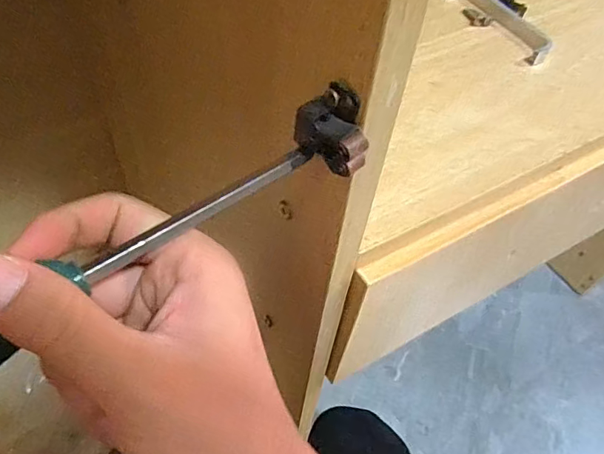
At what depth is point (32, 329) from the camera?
12.4cm

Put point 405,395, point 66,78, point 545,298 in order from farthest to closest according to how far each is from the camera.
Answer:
1. point 545,298
2. point 405,395
3. point 66,78

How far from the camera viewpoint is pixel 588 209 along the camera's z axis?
1.339ft

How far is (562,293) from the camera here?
111.7 cm

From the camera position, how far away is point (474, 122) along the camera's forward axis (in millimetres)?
322

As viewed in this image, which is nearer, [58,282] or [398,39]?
[58,282]

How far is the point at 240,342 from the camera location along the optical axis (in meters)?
0.158

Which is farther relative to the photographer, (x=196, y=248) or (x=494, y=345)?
(x=494, y=345)

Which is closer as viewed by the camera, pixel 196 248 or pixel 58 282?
pixel 58 282

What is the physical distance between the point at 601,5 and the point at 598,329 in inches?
33.66

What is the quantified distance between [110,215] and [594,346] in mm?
1124

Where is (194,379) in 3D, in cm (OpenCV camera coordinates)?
(-3.2, 4.5, 14.2)

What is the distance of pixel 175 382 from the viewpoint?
13.8cm

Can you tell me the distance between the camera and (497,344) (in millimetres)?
1038

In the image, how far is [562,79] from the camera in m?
0.352

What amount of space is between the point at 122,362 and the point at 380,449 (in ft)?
2.072

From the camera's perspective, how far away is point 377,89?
16.8 cm

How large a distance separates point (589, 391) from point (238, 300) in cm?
104.7

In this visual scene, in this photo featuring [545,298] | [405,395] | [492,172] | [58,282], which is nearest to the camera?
[58,282]

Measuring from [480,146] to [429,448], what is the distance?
29.63 inches

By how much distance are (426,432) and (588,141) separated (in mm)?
744

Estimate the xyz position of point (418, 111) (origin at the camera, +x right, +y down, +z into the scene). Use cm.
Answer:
(7.3, -7.3, 32.6)

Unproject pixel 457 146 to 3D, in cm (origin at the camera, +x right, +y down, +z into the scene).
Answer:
(9.2, -4.8, 30.8)
